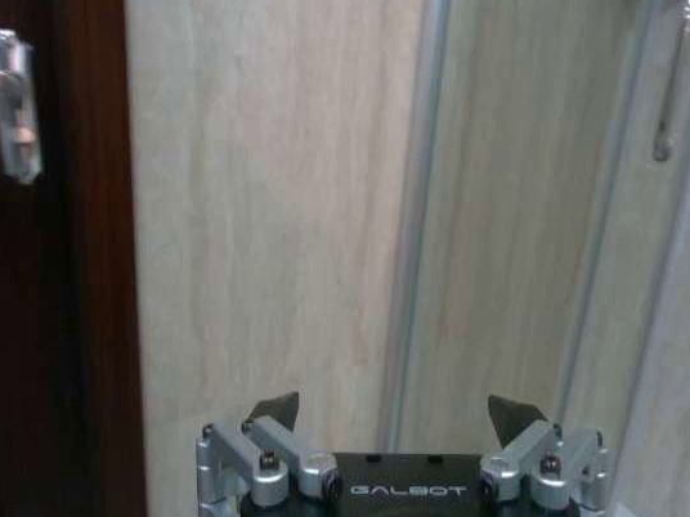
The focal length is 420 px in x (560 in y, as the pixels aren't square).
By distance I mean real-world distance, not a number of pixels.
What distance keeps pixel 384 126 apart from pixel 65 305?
2.006 feet

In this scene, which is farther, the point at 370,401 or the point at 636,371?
the point at 370,401

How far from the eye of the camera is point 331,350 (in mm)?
923

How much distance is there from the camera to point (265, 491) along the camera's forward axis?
0.463 feet

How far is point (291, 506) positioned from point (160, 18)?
64.7 cm

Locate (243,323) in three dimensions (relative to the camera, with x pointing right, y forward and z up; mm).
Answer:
(-190, 816, -93)

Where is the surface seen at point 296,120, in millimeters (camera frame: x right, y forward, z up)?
(-86, 776, 189)

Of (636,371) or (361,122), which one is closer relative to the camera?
(636,371)

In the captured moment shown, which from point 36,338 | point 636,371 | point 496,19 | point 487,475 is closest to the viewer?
point 487,475

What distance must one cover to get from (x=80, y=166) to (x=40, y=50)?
0.123 m

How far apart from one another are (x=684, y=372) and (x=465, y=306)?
0.791 metres

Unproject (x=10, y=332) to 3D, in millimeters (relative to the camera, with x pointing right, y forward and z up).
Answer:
(-520, 695, -87)

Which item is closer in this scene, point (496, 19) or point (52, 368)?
point (52, 368)

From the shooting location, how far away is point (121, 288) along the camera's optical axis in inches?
27.39

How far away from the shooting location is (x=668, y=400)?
122.4cm

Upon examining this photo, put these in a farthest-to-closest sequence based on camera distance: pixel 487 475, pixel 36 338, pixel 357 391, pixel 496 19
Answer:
pixel 357 391, pixel 496 19, pixel 36 338, pixel 487 475

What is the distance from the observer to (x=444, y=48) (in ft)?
2.804

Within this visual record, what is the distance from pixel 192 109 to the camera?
27.18 inches

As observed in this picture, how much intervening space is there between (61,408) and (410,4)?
834mm

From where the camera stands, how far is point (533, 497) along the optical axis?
135 mm

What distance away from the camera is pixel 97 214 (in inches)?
26.06

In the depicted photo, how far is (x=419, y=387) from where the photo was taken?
0.967 meters

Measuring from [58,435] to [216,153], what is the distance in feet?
1.488
